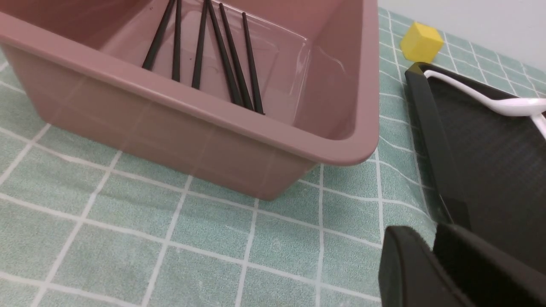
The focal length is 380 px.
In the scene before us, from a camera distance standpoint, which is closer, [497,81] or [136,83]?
[136,83]

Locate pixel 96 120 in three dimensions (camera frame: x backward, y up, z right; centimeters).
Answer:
(-21.8, 2.1, -10.0)

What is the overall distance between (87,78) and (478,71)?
51.1 cm

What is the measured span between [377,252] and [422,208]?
67 mm

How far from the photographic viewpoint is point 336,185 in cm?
28.5

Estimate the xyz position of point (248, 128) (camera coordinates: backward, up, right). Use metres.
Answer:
(-0.172, 0.013, -0.012)

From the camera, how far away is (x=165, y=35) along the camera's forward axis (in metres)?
0.348

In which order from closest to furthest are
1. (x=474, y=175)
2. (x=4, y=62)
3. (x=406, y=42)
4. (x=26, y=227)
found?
(x=26, y=227) < (x=4, y=62) < (x=474, y=175) < (x=406, y=42)

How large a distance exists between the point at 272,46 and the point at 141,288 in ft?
0.912

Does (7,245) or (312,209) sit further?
(312,209)

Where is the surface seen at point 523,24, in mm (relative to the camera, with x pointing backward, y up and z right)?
(-562, 196, 362)

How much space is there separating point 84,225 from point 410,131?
0.943 feet

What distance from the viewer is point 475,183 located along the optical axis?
0.342 meters

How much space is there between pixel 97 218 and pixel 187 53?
7.20 inches

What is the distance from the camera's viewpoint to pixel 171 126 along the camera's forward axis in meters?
0.200

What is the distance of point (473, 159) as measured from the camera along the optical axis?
367 mm

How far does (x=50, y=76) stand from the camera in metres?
0.191

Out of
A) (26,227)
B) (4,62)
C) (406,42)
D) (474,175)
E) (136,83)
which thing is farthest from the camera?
(406,42)

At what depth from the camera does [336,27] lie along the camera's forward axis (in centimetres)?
35.5

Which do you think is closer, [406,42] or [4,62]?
[4,62]

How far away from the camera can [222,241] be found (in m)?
0.224

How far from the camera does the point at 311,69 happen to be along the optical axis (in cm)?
37.2

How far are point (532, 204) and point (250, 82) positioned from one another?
0.916ft
